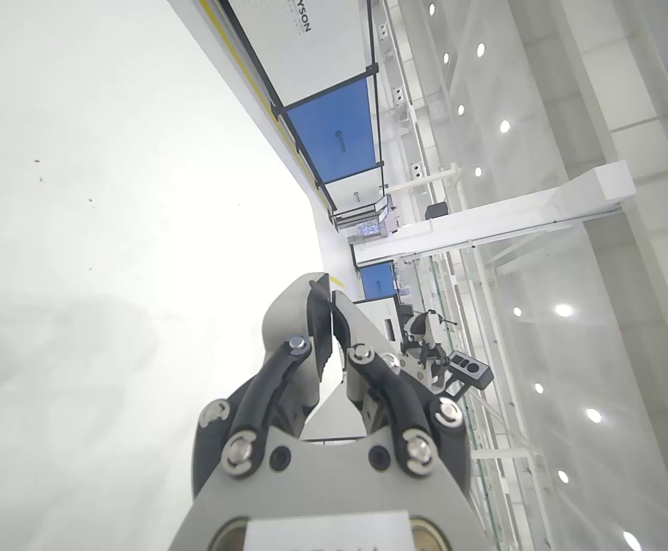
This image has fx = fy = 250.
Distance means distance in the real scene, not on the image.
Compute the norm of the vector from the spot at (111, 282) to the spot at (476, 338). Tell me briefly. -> About 6.52 m.
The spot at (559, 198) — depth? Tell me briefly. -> 3.23 m or so.
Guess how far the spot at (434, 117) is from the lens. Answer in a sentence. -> It's about 5.34 m away.
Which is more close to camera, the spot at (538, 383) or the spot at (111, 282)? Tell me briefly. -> The spot at (111, 282), by the look of it.
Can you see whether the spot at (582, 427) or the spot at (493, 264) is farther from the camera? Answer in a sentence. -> The more distant is the spot at (493, 264).
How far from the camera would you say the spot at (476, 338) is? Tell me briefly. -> Roughly 5.51 m from the viewpoint.
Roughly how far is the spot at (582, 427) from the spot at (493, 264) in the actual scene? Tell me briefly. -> About 3.17 m apart.
